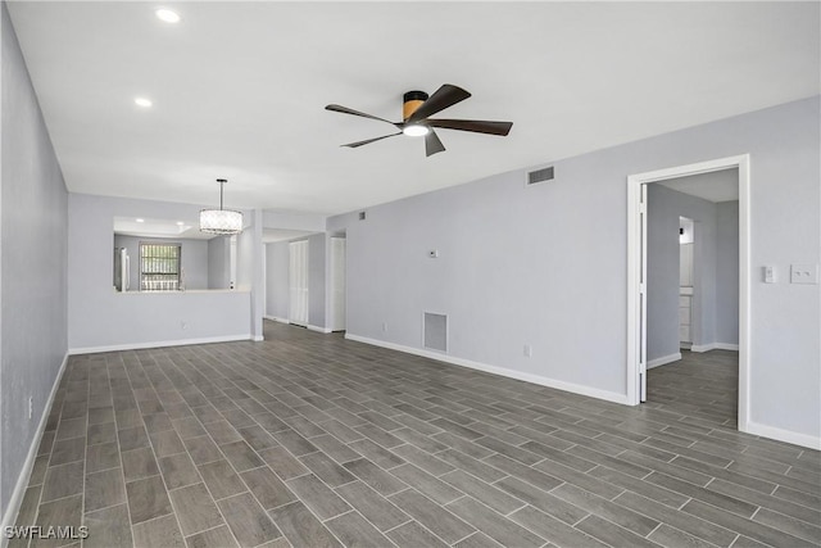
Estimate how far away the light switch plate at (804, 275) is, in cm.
302.1
